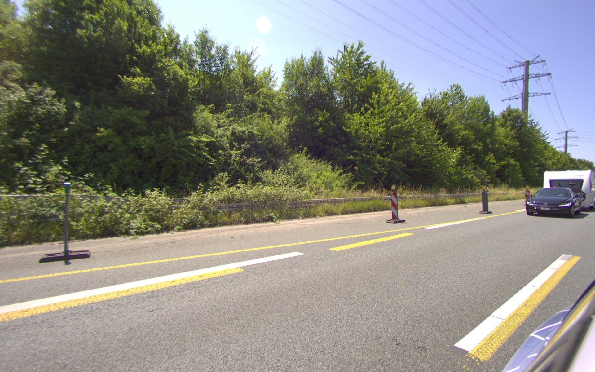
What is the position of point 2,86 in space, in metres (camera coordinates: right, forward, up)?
(-10.26, 10.85, 3.25)

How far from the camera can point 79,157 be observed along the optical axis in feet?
39.5

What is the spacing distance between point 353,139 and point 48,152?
65.4ft

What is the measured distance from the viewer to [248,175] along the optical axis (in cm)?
1611

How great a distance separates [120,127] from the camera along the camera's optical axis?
43.9 ft

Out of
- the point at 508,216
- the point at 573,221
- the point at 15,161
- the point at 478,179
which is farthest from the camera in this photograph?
the point at 478,179

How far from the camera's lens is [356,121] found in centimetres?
2417

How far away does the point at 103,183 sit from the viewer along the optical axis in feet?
37.8

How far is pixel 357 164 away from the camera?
25.2 m

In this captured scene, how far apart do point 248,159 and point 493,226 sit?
11.2 m

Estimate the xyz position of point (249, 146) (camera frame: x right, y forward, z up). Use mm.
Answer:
(-2430, 17085, 1910)

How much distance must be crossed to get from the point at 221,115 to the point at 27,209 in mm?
11711

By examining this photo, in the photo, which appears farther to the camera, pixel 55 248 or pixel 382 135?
pixel 382 135

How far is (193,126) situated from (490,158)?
39548 mm

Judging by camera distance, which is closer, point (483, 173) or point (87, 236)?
point (87, 236)

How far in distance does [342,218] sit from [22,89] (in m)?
13.6

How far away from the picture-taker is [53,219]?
851cm

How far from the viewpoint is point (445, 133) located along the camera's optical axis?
3363 cm

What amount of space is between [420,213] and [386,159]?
958 cm

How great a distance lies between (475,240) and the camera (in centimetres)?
814

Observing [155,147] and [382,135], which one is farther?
[382,135]

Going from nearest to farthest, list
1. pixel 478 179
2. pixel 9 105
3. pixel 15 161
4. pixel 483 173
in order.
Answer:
1. pixel 15 161
2. pixel 9 105
3. pixel 478 179
4. pixel 483 173

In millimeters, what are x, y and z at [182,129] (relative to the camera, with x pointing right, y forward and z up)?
(-5912, 16393, 2730)
